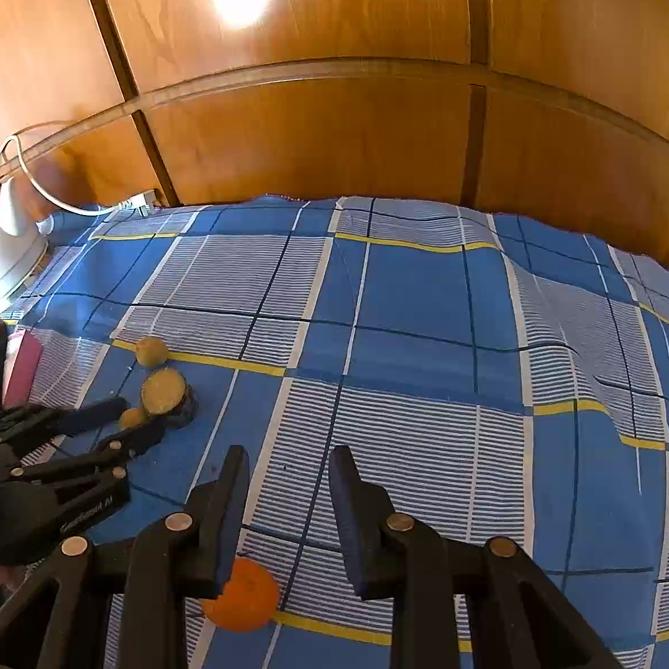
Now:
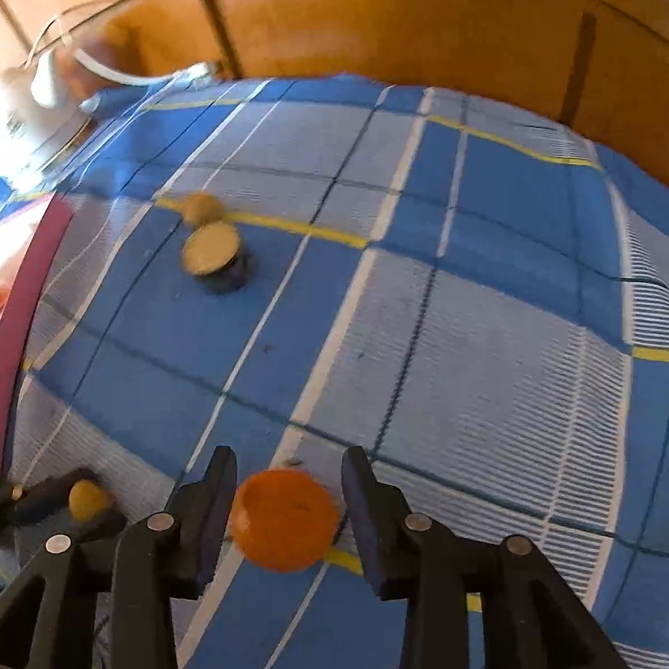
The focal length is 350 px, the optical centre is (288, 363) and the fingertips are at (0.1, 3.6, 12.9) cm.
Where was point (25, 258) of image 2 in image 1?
[9, 391]
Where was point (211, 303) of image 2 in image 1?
[169, 436]
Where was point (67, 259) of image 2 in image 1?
[42, 389]
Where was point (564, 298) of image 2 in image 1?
[460, 383]
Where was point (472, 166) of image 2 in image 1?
[375, 278]
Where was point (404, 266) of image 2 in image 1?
[315, 387]
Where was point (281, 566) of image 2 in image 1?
[240, 627]
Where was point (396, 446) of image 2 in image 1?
[320, 532]
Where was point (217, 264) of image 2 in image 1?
[169, 405]
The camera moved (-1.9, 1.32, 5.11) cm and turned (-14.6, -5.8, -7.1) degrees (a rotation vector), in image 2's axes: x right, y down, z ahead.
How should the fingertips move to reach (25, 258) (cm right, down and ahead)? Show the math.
Match in image 1: (9, 391)
Lens distortion: too large to triangulate
Depth by eye ≈ 20.4 cm
Right of the camera ≈ -20.2 cm
Down from the camera ≈ -8.1 cm
From the fingertips = (right, down, depth) − fingertips = (-20.2, -8.1, 20.4) − (0.1, 3.6, 12.9) = (-20.3, -11.7, 7.5) cm
Between the fingers? no
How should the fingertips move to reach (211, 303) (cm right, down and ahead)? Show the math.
Match in image 1: (169, 436)
Lens distortion: too large to triangulate
Depth by eye ≈ 19.2 cm
Right of the camera = (x − centre x) × depth ÷ focal length = (211 − 288) × 19.2 ÷ 350 = -4.2 cm
Down from the camera = (y − centre y) × depth ÷ focal length = (303 − 363) × 19.2 ÷ 350 = -3.3 cm
From the fingertips = (right, down, depth) − fingertips = (-4.2, -3.3, 19.2) − (0.1, 3.6, 12.9) = (-4.3, -6.9, 6.3) cm
Between the fingers? no
